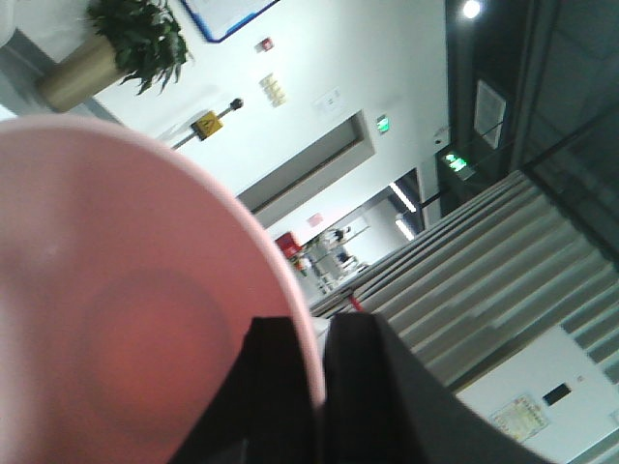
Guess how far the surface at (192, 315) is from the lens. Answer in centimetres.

The depth is 15.3 centimetres.

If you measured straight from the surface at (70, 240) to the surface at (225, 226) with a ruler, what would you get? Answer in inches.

They're about 2.1 inches apart.

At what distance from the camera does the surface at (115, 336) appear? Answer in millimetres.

I'd estimate 157 millimetres.

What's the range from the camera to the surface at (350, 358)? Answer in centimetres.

It's 9.5 centimetres away.

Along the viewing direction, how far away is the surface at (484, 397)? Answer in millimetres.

The surface at (484, 397) sits about 2605 millimetres away.

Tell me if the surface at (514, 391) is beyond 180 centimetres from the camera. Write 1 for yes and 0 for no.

1

